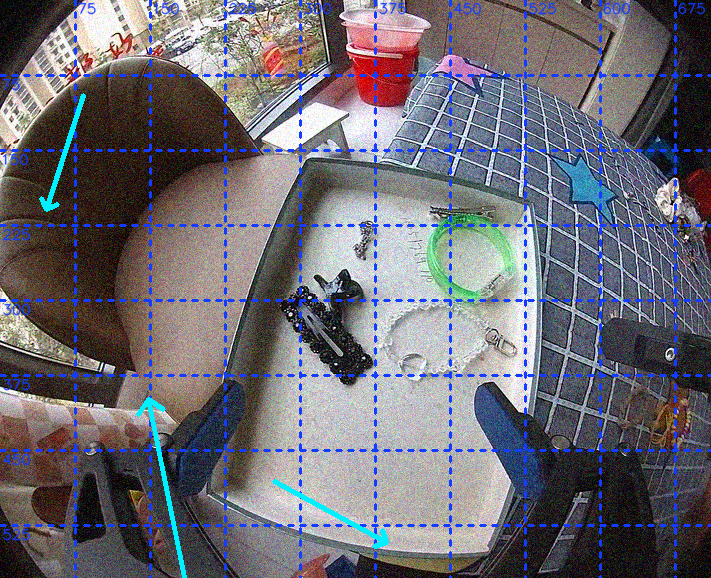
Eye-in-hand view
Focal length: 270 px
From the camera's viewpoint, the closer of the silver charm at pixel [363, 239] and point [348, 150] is the silver charm at pixel [363, 239].
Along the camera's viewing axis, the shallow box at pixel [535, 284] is 18.2 cm out.
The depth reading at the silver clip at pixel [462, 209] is 22.6 cm.
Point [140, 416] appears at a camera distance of 51.5 cm.
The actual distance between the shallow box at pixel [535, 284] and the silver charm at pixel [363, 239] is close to 14.5 cm.
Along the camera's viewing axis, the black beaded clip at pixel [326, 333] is 20.0 cm out.
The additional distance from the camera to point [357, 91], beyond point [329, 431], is 99.1 cm.
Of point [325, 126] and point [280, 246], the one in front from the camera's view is point [280, 246].
